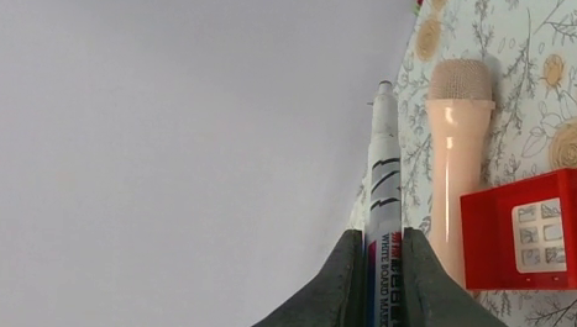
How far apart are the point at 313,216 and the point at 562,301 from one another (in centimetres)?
35.5

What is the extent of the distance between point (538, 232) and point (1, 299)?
1.709 feet

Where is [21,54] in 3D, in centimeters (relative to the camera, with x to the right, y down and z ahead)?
(-20.5, -8.5, 46.3)

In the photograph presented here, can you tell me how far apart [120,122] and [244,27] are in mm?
140

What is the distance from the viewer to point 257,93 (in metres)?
0.52

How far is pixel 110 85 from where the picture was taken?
19.34 inches

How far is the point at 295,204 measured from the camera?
607 mm

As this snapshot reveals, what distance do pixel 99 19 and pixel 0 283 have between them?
29.0cm

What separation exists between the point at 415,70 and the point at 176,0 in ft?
0.70

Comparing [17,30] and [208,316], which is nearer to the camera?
[17,30]

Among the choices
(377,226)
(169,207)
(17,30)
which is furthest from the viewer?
(169,207)

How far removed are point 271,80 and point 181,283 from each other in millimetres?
261

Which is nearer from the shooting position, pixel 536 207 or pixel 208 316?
pixel 536 207

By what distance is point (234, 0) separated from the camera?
0.47 m

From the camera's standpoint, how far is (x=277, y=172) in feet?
1.90

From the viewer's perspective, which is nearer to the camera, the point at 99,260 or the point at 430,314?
the point at 430,314

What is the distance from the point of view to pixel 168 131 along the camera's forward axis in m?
0.53

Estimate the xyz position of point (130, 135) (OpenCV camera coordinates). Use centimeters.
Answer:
(-14.0, -2.5, 51.9)

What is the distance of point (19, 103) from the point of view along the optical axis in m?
0.48

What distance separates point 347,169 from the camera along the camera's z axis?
1.964ft

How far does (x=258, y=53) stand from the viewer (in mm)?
502

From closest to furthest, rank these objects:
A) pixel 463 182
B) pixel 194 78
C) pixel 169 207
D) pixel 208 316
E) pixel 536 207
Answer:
pixel 536 207
pixel 463 182
pixel 194 78
pixel 169 207
pixel 208 316

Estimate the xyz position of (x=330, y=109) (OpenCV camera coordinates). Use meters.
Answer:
(0.045, -0.056, 0.552)
